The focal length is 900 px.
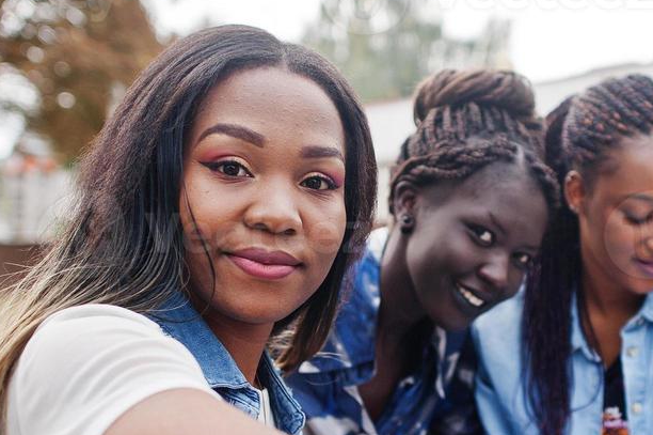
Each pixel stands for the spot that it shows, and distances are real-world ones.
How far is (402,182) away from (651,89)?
0.67 metres

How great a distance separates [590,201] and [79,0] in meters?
16.3

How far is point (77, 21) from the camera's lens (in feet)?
56.6

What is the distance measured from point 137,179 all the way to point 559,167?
4.40ft

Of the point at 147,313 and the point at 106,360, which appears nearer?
the point at 106,360

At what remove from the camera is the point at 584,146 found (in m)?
2.26

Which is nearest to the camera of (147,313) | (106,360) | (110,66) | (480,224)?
(106,360)

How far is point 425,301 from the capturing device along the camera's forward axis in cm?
217

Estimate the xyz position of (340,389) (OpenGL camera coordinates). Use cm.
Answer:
(4, -43, -223)

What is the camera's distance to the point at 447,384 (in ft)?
7.84

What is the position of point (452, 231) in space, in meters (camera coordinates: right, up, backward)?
(0.30, -0.03, -2.13)

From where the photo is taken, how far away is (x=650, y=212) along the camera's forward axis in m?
2.13

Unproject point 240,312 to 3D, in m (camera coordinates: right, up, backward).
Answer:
(-0.13, -0.14, -1.38)

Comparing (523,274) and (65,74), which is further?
(65,74)

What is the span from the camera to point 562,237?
94.2 inches

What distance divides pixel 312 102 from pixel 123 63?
16.3m

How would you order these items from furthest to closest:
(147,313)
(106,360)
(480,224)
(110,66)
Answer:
1. (110,66)
2. (480,224)
3. (147,313)
4. (106,360)

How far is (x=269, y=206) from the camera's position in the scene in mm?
1364

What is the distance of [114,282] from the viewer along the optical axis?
4.15 ft

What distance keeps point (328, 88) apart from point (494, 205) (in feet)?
2.45

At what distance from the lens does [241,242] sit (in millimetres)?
1360

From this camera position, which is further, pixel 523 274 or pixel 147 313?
pixel 523 274

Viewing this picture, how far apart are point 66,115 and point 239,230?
17.6 meters
